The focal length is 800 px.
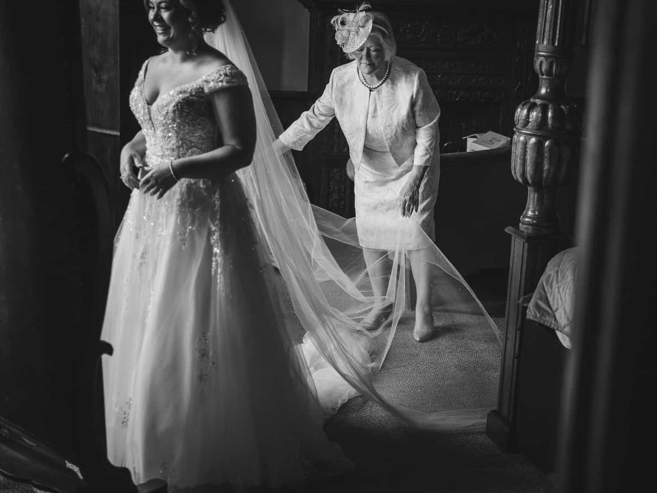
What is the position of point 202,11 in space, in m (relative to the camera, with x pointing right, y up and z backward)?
(-0.37, 0.70, -2.38)

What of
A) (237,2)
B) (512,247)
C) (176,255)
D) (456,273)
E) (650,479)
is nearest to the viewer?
(650,479)

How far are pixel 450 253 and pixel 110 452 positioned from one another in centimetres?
253

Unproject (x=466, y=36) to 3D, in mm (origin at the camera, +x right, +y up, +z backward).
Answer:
(1083, 1645, -6204)

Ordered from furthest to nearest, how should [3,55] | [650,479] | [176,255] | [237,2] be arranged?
[237,2] → [176,255] → [3,55] → [650,479]

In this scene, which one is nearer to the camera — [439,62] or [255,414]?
[255,414]

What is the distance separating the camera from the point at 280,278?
4.14 metres

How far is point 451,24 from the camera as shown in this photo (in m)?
6.15

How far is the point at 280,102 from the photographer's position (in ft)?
20.2

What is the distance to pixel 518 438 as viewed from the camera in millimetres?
2857

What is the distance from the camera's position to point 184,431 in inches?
95.3

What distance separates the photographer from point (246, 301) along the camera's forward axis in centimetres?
247

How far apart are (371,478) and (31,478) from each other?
109 cm

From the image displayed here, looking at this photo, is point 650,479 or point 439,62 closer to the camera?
point 650,479

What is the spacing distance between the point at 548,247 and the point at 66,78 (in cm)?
177

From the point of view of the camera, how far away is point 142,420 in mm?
2388

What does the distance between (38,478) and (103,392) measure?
1.02 ft

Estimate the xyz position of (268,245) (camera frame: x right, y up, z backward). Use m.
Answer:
(-0.22, 0.00, -3.02)

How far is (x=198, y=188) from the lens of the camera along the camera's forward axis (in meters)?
2.46

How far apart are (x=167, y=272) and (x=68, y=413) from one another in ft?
1.93

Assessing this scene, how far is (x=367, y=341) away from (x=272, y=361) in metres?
1.34

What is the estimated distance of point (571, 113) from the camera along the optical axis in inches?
102

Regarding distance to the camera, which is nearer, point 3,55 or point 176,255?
point 3,55
